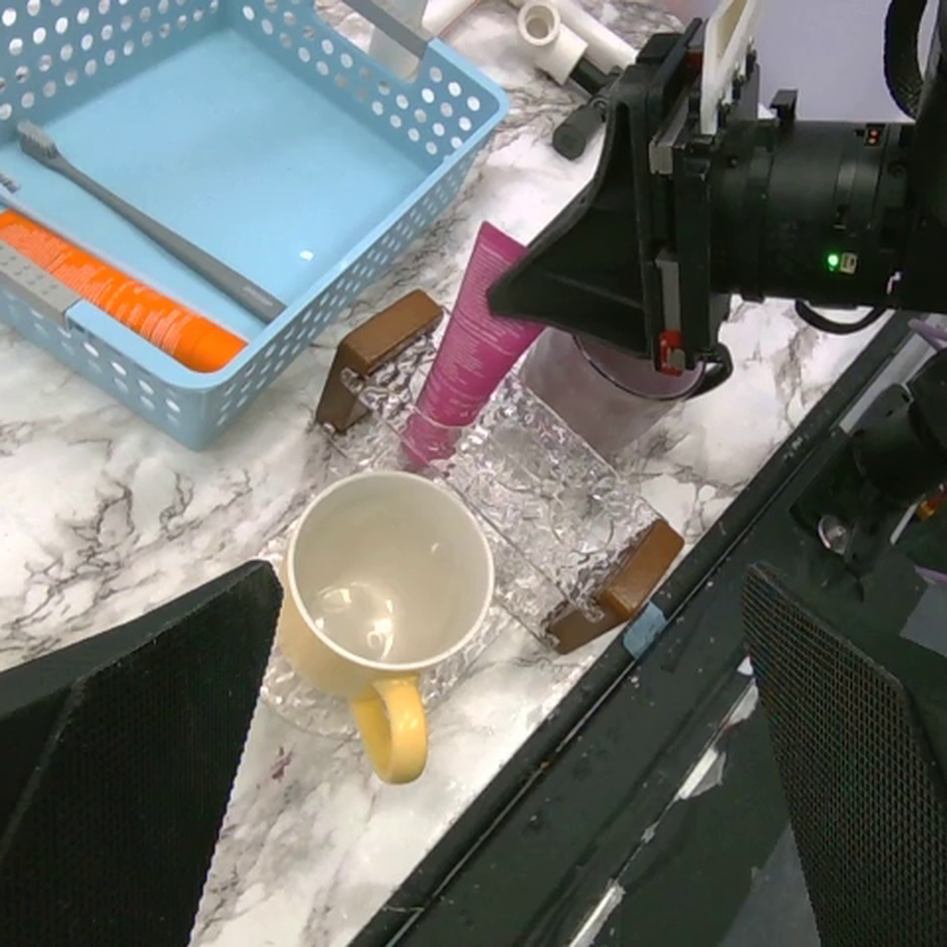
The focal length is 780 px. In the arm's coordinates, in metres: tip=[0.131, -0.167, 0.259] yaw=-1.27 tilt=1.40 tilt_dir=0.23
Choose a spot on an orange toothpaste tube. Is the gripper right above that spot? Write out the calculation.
Orange toothpaste tube: at (162, 320)
Spot straight below the gripper: (314, 773)
Offset right in the picture ≈ -0.107 m
Offset up in the picture ≈ 0.202 m
Picture right, in the arm's axes = (cos(yaw), sin(yaw)) = (cos(-1.27), sin(-1.27)) = (0.296, -0.955)
Picture up, in the arm's axes = (-sin(yaw), cos(yaw)) = (0.955, 0.296)
Move = offset right * picture right + offset up * picture up = -0.107 * (0.296, -0.955) + 0.202 * (0.955, 0.296) = (0.161, 0.162) m
Target = tip + move = (0.131, -0.167) + (0.161, 0.162) = (0.292, -0.005) m
Length of the move = sqrt(0.161^2 + 0.162^2) = 0.228 m
Lined up (within 0.02 m)? 0.228 >= 0.02, so no
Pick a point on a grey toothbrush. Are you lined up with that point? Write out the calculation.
Grey toothbrush: at (38, 146)
Spot straight below the gripper: (314, 773)
Offset right in the picture ≈ -0.193 m
Offset up in the picture ≈ 0.305 m
Picture right, in the arm's axes = (cos(yaw), sin(yaw)) = (cos(-1.27), sin(-1.27)) = (0.296, -0.955)
Picture up, in the arm's axes = (-sin(yaw), cos(yaw)) = (0.955, 0.296)
Move = offset right * picture right + offset up * picture up = -0.193 * (0.296, -0.955) + 0.305 * (0.955, 0.296) = (0.234, 0.275) m
Target = tip + move = (0.131, -0.167) + (0.234, 0.275) = (0.365, 0.108) m
Length of the move = sqrt(0.234^2 + 0.275^2) = 0.361 m
Lined up (within 0.02 m)? 0.361 >= 0.02, so no
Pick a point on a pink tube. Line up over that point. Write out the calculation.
Pink tube: at (482, 346)
Spot straight below the gripper: (314, 773)
Offset right in the picture ≈ 0.031 m
Offset up in the picture ≈ 0.161 m
Picture right, in the arm's axes = (cos(yaw), sin(yaw)) = (cos(-1.27), sin(-1.27)) = (0.296, -0.955)
Picture up, in the arm's axes = (-sin(yaw), cos(yaw)) = (0.955, 0.296)
Move = offset right * picture right + offset up * picture up = 0.031 * (0.296, -0.955) + 0.161 * (0.955, 0.296) = (0.163, 0.018) m
Target = tip + move = (0.131, -0.167) + (0.163, 0.018) = (0.294, -0.149) m
Length of the move = sqrt(0.163^2 + 0.018^2) = 0.164 m
Lined up to begin with (within 0.02 m)? 0.164 >= 0.02, so no
